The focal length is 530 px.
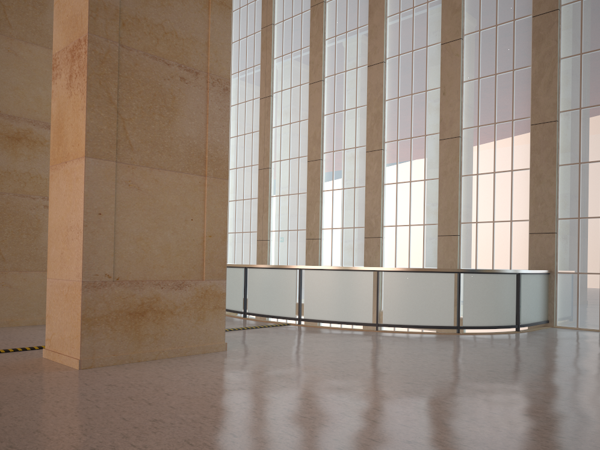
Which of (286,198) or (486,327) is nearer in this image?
(486,327)

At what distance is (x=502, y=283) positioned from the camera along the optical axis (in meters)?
14.8

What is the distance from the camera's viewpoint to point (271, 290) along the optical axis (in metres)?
16.4

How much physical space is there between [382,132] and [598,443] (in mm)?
17093

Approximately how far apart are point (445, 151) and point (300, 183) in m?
7.38

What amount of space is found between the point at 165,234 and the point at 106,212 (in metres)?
1.23

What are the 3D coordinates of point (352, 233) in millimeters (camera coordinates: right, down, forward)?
(2216, 347, 22326)

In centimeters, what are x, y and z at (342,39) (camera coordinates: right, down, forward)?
(181, -797, 2349)

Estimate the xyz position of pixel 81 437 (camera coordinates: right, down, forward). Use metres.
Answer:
(-2.23, 2.16, 5.30)

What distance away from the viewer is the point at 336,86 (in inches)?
926

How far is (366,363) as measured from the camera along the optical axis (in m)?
9.74

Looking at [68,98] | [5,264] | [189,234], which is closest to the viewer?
[68,98]

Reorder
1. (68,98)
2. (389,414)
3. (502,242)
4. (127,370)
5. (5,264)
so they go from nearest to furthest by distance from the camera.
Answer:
(389,414)
(127,370)
(68,98)
(5,264)
(502,242)

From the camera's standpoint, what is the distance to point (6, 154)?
14.2 metres

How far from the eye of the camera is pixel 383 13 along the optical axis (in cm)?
2188

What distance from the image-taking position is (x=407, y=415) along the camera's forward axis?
20.8 feet

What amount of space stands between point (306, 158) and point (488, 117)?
8575mm

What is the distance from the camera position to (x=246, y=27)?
28096 mm

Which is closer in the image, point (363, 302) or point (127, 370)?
point (127, 370)

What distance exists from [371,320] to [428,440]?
30.4 feet

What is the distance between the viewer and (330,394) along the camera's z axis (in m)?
7.31

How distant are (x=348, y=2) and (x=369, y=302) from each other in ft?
47.8

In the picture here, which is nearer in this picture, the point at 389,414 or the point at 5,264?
the point at 389,414
